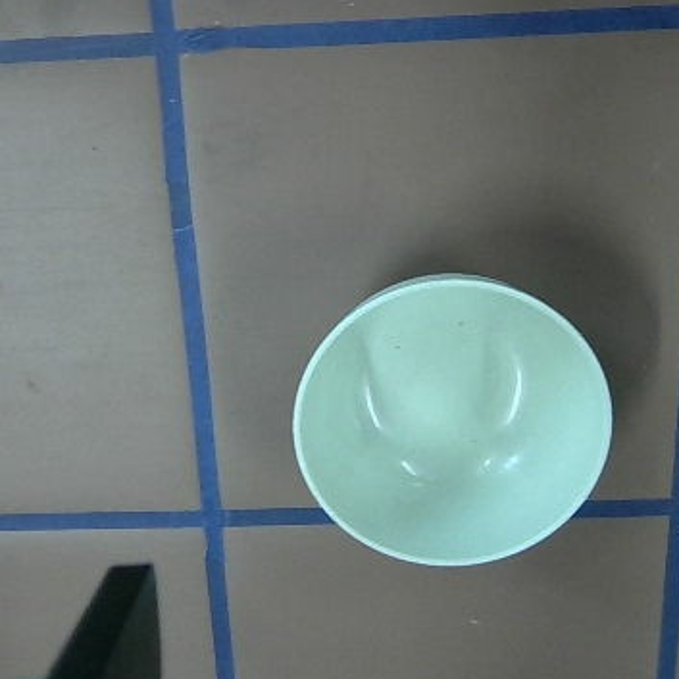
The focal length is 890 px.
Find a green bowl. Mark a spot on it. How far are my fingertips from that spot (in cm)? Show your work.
Where the fingertips would meet: pixel (423, 579), depth ≈ 16.0 cm
Green bowl: pixel (454, 401), depth ≈ 42.9 cm
Forward = object depth − fingertip depth = 42.9 − 16.0 = 26.9 cm
Right of the fingertips ≈ 3.5 cm
Down from the fingertips ≈ 1.1 cm
Straight-line distance = √(forward² + right² + down²) = √(26.9² + 3.5² + 1.1²) = 27.1 cm
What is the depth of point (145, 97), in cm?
39.7
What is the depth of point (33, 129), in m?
0.403
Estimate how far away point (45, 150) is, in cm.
40.6
